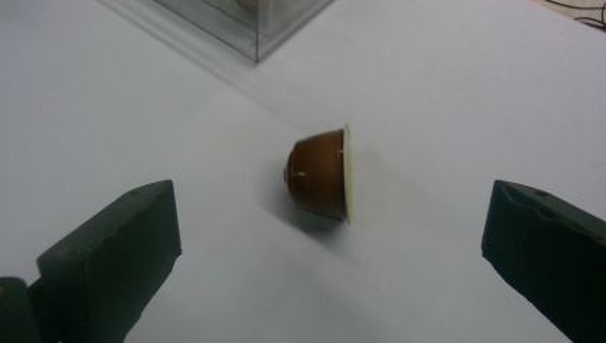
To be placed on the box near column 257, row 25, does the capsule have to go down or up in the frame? up
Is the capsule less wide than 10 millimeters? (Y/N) N
